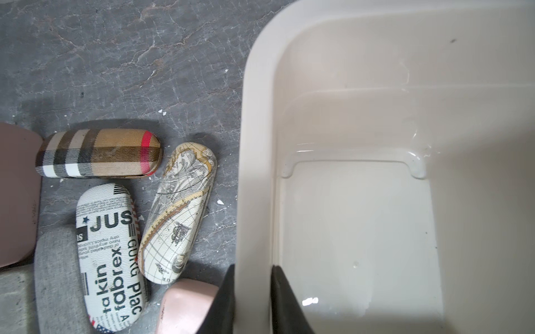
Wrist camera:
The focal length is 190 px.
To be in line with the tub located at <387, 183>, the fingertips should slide 15 cm to the right.
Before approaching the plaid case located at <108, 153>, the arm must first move 18 cm to the left and 0 cm up.
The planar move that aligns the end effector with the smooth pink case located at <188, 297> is 8 cm to the left and 12 cm down.
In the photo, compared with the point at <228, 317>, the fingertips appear higher.
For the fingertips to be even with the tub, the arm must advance 12 cm.
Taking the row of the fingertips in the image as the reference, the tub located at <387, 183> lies above it.
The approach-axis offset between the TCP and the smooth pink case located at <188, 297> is 6 cm.
